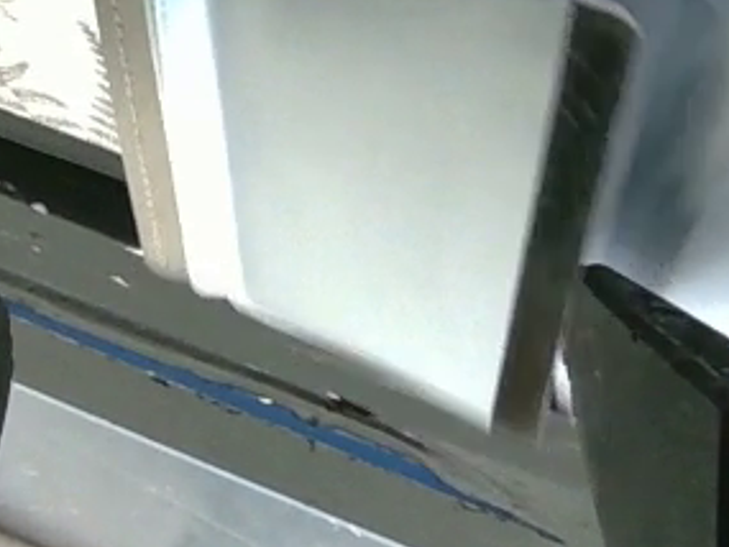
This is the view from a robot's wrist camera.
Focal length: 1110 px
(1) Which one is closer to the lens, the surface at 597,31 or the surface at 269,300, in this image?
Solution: the surface at 597,31
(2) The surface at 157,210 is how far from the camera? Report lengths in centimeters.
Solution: 20.1 centimeters
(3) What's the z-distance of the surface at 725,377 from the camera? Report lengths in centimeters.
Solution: 10.6 centimeters
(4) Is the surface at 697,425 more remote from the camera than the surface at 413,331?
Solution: no
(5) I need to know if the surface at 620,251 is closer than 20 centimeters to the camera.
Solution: yes
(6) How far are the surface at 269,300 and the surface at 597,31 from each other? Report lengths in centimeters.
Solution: 9.7 centimeters
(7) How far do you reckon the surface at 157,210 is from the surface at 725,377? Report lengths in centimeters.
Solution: 12.0 centimeters
